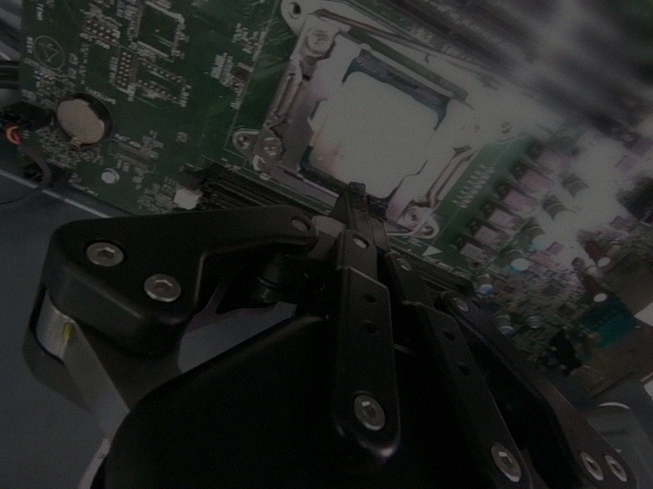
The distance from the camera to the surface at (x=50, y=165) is 19.0 centimetres.
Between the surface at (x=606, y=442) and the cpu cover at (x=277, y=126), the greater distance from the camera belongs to the cpu cover at (x=277, y=126).
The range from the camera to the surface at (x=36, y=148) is 18.7 centimetres.
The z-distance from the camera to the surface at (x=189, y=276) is 7.7 centimetres.
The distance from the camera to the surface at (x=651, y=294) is 17.1 centimetres.
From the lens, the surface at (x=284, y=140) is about 16.8 centimetres away.
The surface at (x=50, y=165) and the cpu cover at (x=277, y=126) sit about 11.3 centimetres from each other.
